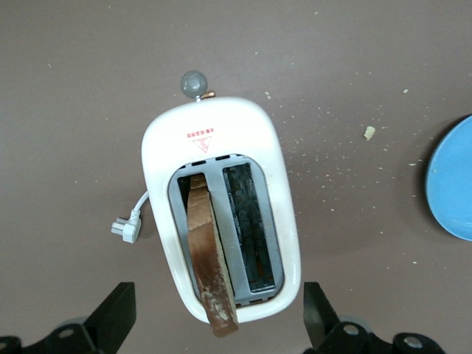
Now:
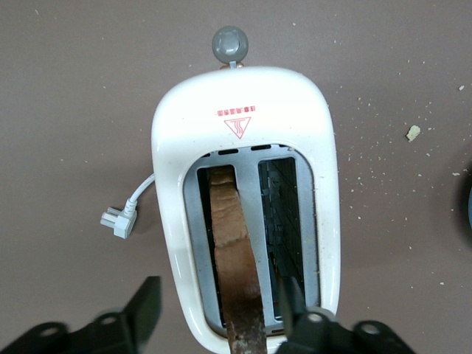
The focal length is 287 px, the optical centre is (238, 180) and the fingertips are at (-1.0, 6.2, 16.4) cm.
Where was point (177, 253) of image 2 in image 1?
[168, 243]
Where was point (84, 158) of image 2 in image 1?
[94, 178]
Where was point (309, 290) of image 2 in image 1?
[274, 266]
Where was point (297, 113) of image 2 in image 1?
[246, 130]
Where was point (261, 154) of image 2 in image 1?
[223, 162]
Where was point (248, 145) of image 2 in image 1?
[212, 157]
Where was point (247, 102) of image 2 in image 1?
[207, 126]
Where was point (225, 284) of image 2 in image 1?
[193, 253]
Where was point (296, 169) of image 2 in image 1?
[252, 172]
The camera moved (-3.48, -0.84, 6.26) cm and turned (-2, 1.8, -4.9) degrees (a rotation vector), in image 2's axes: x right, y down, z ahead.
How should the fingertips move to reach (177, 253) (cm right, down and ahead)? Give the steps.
Same point in image 1: (168, 243)
Lens distortion: small
Without the rotation = (168, 243) rotated by (2, -1.8, 4.9) degrees = (154, 226)
Parallax in y = 226 − 253 = -27 px
Pixels from centre = 226 − 180 = 46 px
Depth = (focal length × move down − pixels from centre × move ahead) / parallax = (287 × (-0.84) − 46 × 6.26) / (-27) = (-241.08 − 287.96) / (-27) = -529.04 / (-27) = 19.6 cm
Right of the camera = (x − centre x) × depth / focal length = (177 − 238) × 19.6 / 287 = -4.2 cm
Down from the camera = (y − centre y) × depth / focal length = (253 − 180) × 19.6 / 287 = 5.0 cm
Offset = (right, down, depth) − fingertips = (-4.2, 5.0, 19.6) − (-1.0, 6.2, 16.4) = (-3.2, -1.2, 3.2) cm
If I closed now, would that point be between the fingertips? no
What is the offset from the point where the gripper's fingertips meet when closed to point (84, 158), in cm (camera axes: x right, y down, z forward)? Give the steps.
Same point in image 1: (94, 178)
Lens distortion: small
Without the rotation = (94, 178) rotated by (2, -1.8, 4.9) degrees = (83, 155)
Parallax in y = 155 − 158 = -3 px, too small to triangulate
Depth by eye ≈ 34.3 cm
Right of the camera ≈ -18.6 cm
Down from the camera ≈ -2.7 cm
Offset = (right, down, depth) − fingertips = (-18.6, -2.7, 34.3) − (-1.0, 6.2, 16.4) = (-17.6, -8.9, 17.9) cm
If I closed now, would that point be between the fingertips? no
